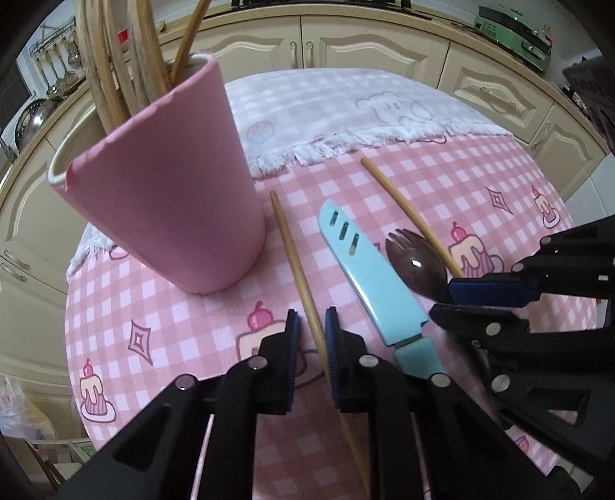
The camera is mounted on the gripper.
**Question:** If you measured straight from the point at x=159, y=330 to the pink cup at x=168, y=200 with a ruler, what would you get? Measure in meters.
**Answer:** 0.101 m

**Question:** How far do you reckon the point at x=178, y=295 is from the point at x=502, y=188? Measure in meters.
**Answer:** 0.285 m

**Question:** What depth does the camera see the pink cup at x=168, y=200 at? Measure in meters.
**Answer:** 0.066 m

